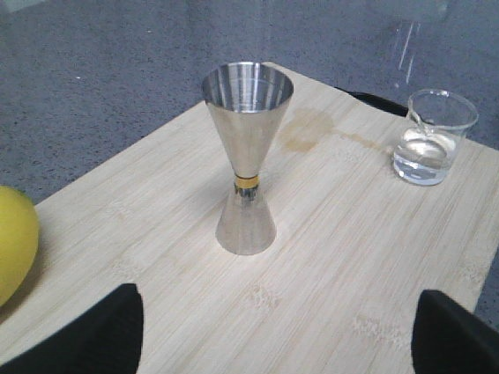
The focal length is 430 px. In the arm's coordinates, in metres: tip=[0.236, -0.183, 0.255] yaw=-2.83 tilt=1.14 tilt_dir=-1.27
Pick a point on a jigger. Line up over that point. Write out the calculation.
Jigger: pixel (248, 94)
Going straight down, the gripper lands: below the picture
Error right in the picture ≈ -0.018 m
Error up in the picture ≈ 0.148 m
Picture right, in the arm's axes = (cos(yaw), sin(yaw)) = (cos(-2.83), sin(-2.83)) = (-0.952, -0.307)
Picture up, in the arm's axes = (-sin(yaw), cos(yaw)) = (0.307, -0.952)
Move = error right × picture right + error up × picture up = -0.018 × (-0.952, -0.307) + 0.148 × (0.307, -0.952) = (0.063, -0.135) m
Goal = tip + move = (0.236, -0.183) + (0.063, -0.135) = (0.299, -0.318) m
Distance to move = √(0.063² + (-0.135)²) = 0.149 m
Lined up before the move (within 0.02 m)? 0.149 ≥ 0.02, so no
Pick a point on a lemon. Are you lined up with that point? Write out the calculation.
Lemon: pixel (18, 216)
Going straight down, the gripper lands: below the picture
Error right in the picture ≈ -0.137 m
Error up in the picture ≈ 0.097 m
Picture right, in the arm's axes = (cos(yaw), sin(yaw)) = (cos(-2.83), sin(-2.83)) = (-0.952, -0.307)
Picture up, in the arm's axes = (-sin(yaw), cos(yaw)) = (0.307, -0.952)
Move = error right × picture right + error up × picture up = -0.137 × (-0.952, -0.307) + 0.097 × (0.307, -0.952) = (0.160, -0.050) m
Goal = tip + move = (0.236, -0.183) + (0.160, -0.050) = (0.396, -0.233) m
Distance to move = √(0.160² + (-0.050)²) = 0.168 m
Lined up (within 0.02 m)? 0.168 ≥ 0.02, so no
